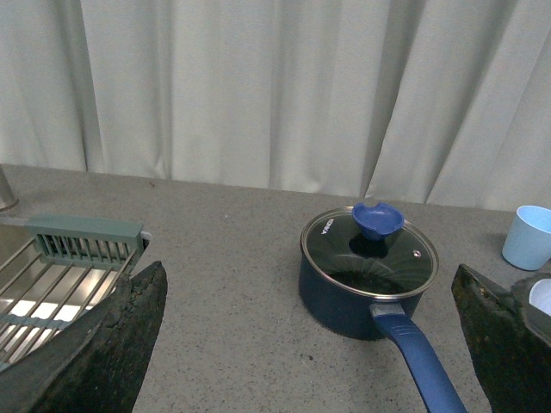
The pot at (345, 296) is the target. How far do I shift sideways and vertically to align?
68 millimeters right / 202 millimeters down

